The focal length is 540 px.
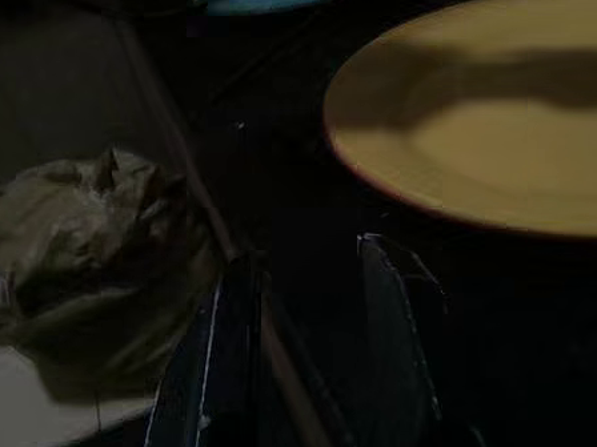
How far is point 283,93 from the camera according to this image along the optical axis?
1.087ft

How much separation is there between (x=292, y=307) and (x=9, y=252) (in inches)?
36.49

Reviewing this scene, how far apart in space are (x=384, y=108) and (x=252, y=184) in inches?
2.96

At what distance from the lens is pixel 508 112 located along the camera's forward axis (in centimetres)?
25.3

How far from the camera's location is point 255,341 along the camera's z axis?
82 millimetres

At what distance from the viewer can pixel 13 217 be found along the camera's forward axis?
98.8cm

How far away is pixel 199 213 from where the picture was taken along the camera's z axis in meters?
1.124

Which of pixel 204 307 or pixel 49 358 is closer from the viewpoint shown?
pixel 204 307

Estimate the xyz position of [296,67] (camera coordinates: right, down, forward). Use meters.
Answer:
(-0.002, -0.108, 0.358)

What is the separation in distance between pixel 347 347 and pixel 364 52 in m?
0.183

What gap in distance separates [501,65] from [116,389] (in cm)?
109.8

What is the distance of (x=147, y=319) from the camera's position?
1063 mm

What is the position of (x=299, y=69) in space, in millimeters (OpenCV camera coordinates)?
(0, -104, 353)

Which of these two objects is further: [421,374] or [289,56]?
[289,56]

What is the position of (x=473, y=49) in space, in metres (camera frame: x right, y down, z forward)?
(0.099, -0.099, 0.299)

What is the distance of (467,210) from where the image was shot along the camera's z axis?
186mm

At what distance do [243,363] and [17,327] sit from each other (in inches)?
41.72

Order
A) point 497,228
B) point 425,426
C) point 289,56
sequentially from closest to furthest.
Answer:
point 425,426
point 497,228
point 289,56

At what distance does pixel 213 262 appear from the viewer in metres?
1.122

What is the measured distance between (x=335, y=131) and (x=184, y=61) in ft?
0.692

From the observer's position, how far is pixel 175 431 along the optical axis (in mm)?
68

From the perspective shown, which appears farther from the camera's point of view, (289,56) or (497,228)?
(289,56)

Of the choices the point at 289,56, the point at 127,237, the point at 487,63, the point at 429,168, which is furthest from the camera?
the point at 127,237
